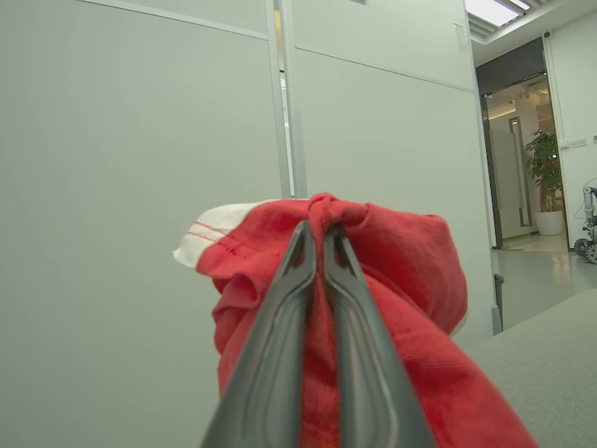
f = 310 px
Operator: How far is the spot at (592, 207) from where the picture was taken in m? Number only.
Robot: 2.96
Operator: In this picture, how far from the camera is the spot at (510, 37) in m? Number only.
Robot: 3.45
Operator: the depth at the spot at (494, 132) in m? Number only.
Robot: 4.08
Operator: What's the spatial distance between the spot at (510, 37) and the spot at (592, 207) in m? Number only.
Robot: 2.23
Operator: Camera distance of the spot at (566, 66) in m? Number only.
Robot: 3.21
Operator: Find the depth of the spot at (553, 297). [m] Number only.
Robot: 2.16
